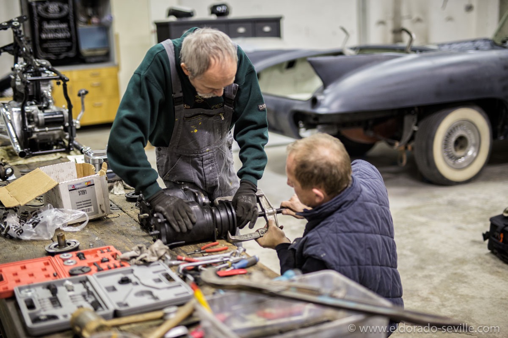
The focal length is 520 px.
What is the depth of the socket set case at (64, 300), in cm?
147.0
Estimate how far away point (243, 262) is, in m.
1.729
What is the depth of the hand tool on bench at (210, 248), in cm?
190.7
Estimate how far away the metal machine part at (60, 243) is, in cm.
195.3
